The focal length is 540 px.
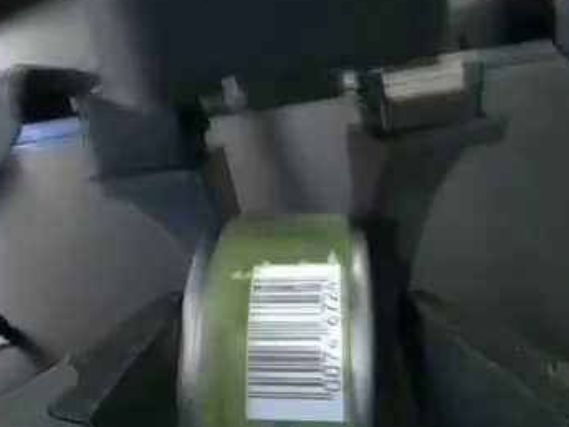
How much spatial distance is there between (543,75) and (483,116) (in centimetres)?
16.3

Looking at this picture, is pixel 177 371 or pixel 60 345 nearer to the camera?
pixel 177 371

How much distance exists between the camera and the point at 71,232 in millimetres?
280

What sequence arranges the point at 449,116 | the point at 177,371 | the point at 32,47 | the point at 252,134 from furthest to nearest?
the point at 32,47
the point at 252,134
the point at 449,116
the point at 177,371

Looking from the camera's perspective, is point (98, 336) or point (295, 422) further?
point (98, 336)

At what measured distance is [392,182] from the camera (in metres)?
0.13

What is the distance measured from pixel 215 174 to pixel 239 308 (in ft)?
0.17

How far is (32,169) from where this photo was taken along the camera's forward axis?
324 mm

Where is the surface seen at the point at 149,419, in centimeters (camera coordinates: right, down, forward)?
(-2.0, 3.0, 7.7)

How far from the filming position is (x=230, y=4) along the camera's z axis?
0.07 m

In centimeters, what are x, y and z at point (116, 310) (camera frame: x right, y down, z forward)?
(-7.8, 4.5, 24.1)

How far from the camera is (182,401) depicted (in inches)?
3.57

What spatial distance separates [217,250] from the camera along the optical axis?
108 millimetres

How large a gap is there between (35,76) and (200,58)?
70mm

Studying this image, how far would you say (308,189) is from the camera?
0.26 metres

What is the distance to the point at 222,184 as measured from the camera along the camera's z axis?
0.15m
